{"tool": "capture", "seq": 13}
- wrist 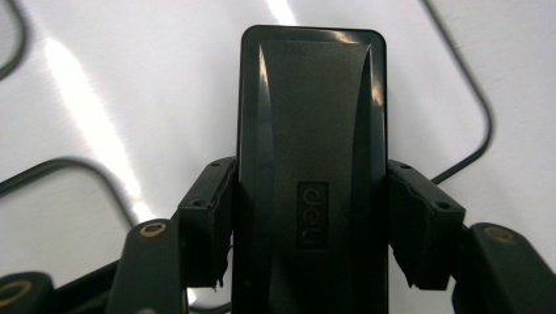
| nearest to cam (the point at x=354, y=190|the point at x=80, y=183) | point at x=354, y=190 |
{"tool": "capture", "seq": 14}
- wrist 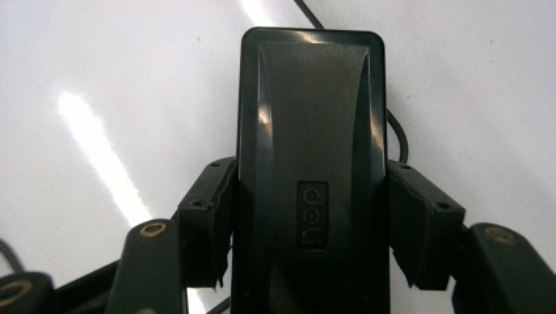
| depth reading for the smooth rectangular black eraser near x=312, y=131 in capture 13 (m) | 0.078 |
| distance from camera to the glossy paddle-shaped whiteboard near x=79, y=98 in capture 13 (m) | 0.113 |
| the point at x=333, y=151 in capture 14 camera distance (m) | 0.078 |
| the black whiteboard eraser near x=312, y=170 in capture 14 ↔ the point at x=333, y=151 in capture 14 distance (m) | 0.008 |
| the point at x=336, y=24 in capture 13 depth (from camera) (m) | 0.127 |
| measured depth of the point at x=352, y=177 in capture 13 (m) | 0.077 |
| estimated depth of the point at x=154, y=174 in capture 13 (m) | 0.113 |
